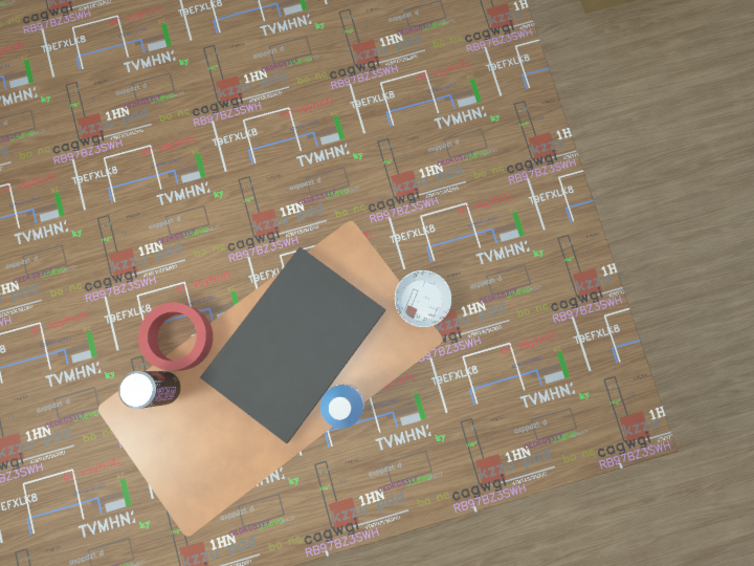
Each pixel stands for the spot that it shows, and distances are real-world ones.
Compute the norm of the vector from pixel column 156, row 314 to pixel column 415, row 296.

16 inches

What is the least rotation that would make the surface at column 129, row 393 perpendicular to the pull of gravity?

0 deg

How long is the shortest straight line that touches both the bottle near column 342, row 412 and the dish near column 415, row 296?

5 inches

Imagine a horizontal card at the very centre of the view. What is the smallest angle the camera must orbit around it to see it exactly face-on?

8 deg

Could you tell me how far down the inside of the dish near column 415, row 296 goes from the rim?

1 inch

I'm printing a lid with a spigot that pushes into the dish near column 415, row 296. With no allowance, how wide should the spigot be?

3 inches

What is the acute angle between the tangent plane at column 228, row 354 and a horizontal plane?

0 deg

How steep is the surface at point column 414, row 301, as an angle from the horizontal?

0 deg

